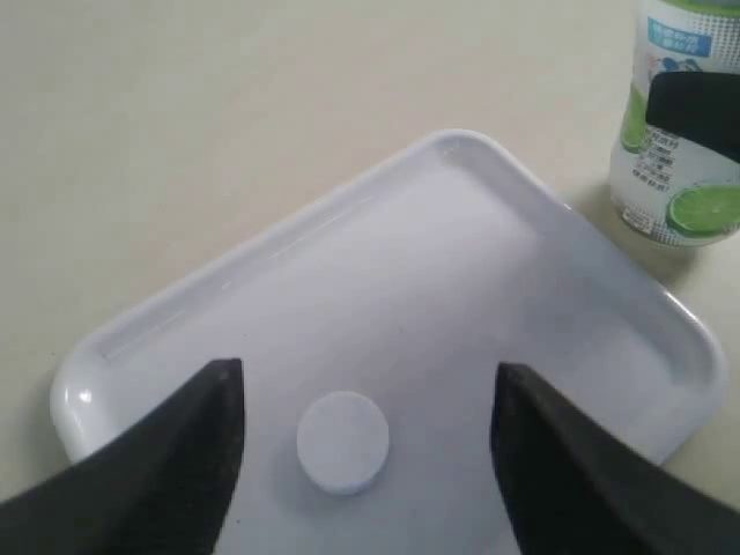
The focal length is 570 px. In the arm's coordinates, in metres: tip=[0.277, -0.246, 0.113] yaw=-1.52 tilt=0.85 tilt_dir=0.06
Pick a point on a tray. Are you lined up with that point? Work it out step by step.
Tray: at (443, 266)
Where the gripper would land if lowered straight down: (373, 478)
Offset right in the image ~ 0.036 m
Offset up in the image ~ 0.105 m
Image right, in the arm's axes = (cos(yaw), sin(yaw)) = (cos(-1.52), sin(-1.52)) = (0.051, -0.999)
Image up, in the arm's axes = (-sin(yaw), cos(yaw)) = (0.999, 0.051)
Move = offset right * image right + offset up * image up = 0.036 * (0.051, -0.999) + 0.105 * (0.999, 0.051) = (0.107, -0.031) m
New position = tip + move = (0.277, -0.246) + (0.107, -0.031) = (0.384, -0.277) m
Length of the move = sqrt(0.107**2 + (-0.031)**2) = 0.111 m
Lined up (within 0.02 m)? 0.111 >= 0.02, so no
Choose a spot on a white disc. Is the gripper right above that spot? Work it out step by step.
White disc: at (342, 428)
Where the gripper would land if lowered straight down: (373, 478)
Offset right in the image ~ -0.014 m
Offset up in the image ~ 0.021 m
Image right, in the arm's axes = (cos(yaw), sin(yaw)) = (cos(-1.52), sin(-1.52)) = (0.051, -0.999)
Image up, in the arm's axes = (-sin(yaw), cos(yaw)) = (0.999, 0.051)
Move = offset right * image right + offset up * image up = -0.014 * (0.051, -0.999) + 0.021 * (0.999, 0.051) = (0.020, 0.015) m
New position = tip + move = (0.277, -0.246) + (0.020, 0.015) = (0.297, -0.231) m
Length of the move = sqrt(0.020**2 + 0.015**2) = 0.025 m
Lined up (within 0.02 m)? 0.025 >= 0.02, so no
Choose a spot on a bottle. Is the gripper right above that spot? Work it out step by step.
Bottle: at (674, 176)
Where the gripper would land if lowered straight down: (373, 478)
Offset right in the image ~ 0.129 m
Offset up in the image ~ 0.118 m
Image right, in the arm's axes = (cos(yaw), sin(yaw)) = (cos(-1.52), sin(-1.52)) = (0.051, -0.999)
Image up, in the arm's axes = (-sin(yaw), cos(yaw)) = (0.999, 0.051)
Move = offset right * image right + offset up * image up = 0.129 * (0.051, -0.999) + 0.118 * (0.999, 0.051) = (0.124, -0.123) m
New position = tip + move = (0.277, -0.246) + (0.124, -0.123) = (0.401, -0.369) m
Length of the move = sqrt(0.124**2 + (-0.123)**2) = 0.175 m
Lined up (within 0.02 m)? 0.175 >= 0.02, so no
